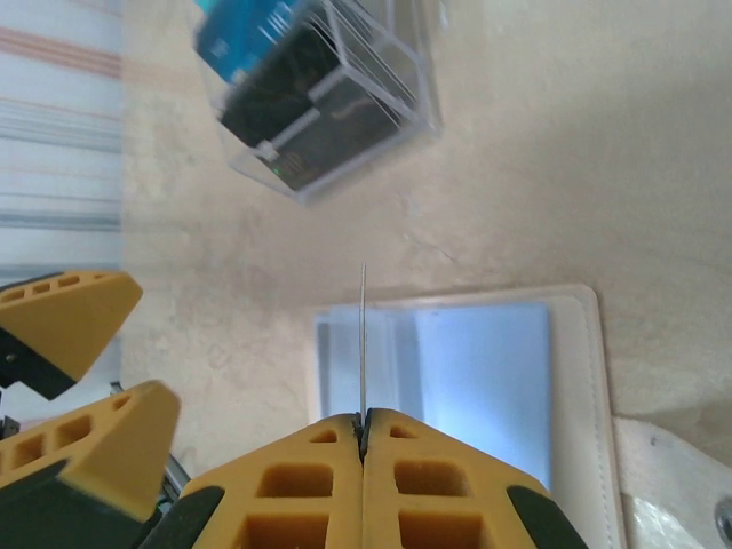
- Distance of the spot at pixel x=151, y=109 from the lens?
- roughly 49.5 centimeters
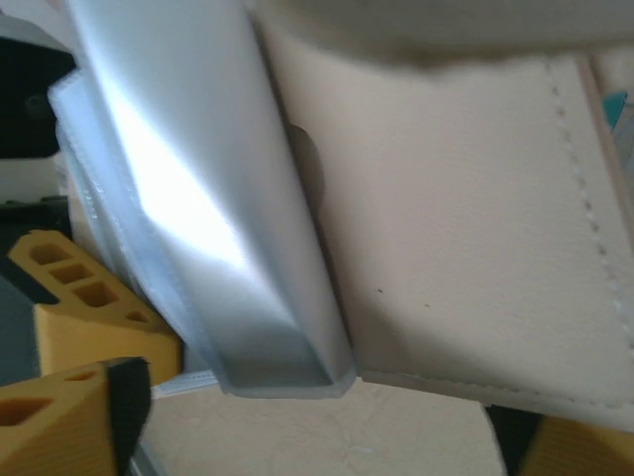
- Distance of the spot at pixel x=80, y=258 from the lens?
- roughly 12.7 centimeters
